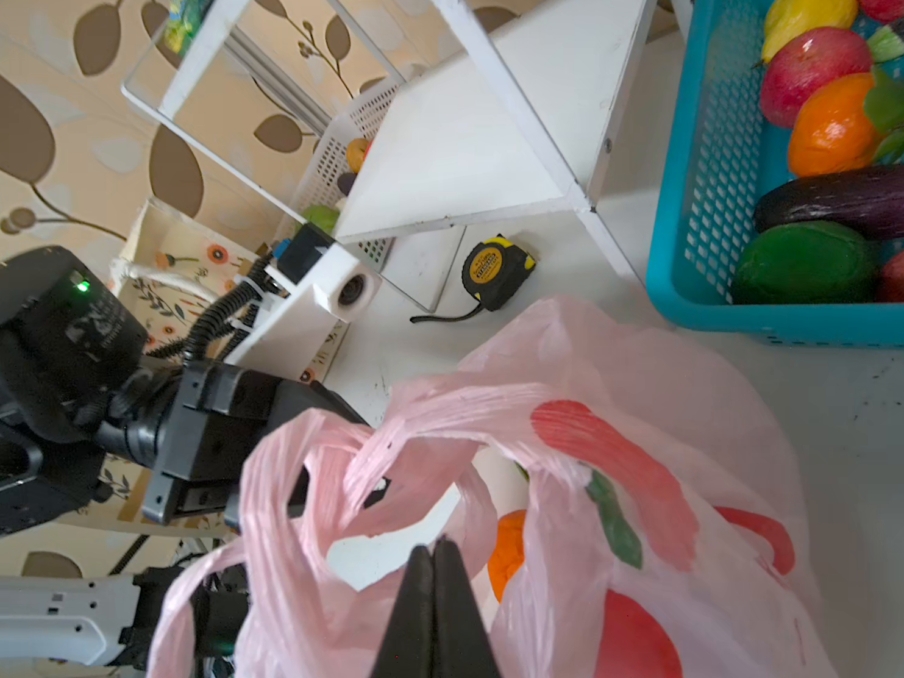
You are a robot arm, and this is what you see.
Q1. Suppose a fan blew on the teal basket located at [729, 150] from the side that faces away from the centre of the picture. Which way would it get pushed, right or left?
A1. left

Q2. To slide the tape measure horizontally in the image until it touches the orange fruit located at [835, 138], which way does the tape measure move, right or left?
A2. right

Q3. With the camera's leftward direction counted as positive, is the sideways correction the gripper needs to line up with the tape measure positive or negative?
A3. negative

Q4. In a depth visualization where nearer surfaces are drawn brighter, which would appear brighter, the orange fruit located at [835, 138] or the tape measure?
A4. the orange fruit

